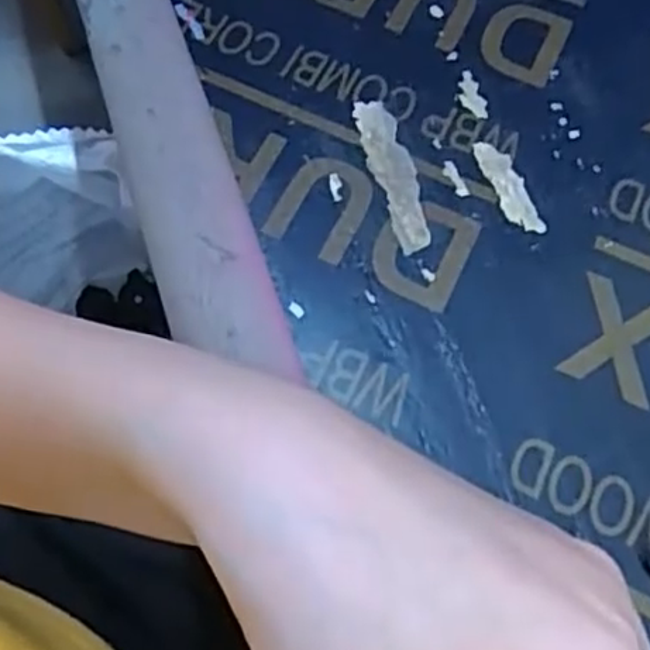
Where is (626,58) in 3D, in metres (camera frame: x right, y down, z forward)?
(0.110, -0.098, 0.302)

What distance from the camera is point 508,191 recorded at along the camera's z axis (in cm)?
27.6

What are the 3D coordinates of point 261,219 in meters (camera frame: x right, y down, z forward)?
(-0.021, -0.035, 0.264)

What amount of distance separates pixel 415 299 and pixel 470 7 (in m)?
0.125

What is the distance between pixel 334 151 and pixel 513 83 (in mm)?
71

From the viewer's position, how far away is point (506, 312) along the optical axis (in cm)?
25.7

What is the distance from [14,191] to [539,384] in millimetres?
441

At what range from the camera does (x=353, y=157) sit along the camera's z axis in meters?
0.277

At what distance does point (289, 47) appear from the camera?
11.53 inches

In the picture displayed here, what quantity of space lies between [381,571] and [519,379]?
105 mm

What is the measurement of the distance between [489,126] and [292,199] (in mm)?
74

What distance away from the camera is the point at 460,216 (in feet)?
0.889

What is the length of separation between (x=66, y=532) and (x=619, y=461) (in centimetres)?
24.9

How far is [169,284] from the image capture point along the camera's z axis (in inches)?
9.76

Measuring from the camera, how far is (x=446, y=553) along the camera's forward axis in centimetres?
16.5

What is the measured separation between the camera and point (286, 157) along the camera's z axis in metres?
0.275

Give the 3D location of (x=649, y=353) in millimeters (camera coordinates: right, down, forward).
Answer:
(96, 7, 258)

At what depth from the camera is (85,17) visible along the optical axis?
0.291m
